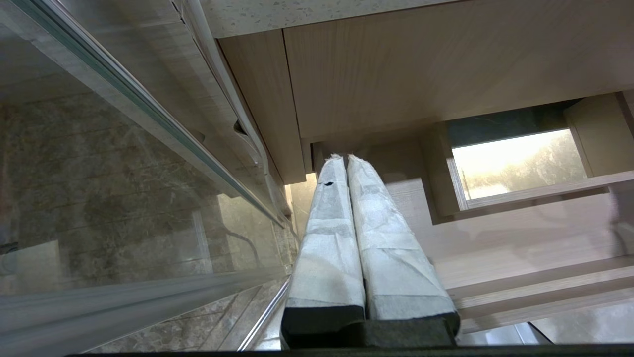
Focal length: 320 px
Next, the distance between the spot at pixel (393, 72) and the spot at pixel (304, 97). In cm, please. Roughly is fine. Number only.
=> 11
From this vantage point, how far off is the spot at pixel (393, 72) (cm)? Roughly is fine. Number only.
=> 39
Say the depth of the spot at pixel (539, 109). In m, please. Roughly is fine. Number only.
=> 0.86
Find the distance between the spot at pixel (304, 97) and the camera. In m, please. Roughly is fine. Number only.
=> 0.41
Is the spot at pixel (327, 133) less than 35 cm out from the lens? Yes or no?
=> No.
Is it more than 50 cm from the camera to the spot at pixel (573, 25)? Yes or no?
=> No.
